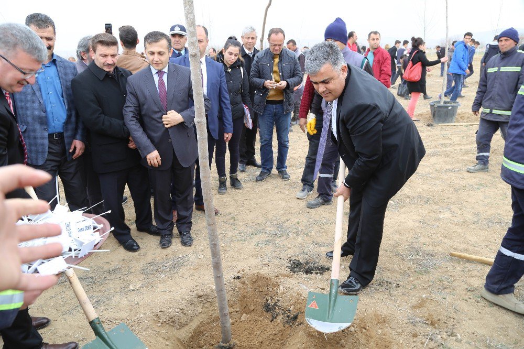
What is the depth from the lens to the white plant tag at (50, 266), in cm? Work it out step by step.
Opposite edges: (39, 273), (65, 261)
Actual size across the view ≈ 12.1 cm
Size in the image = √((65 − 39)² + (273 − 261)²) = 29 px
Focal length ≈ 360 px
Distance from the camera = focal length × actual size / size in the image = 360 × 12.1 / 29 = 150.2 cm
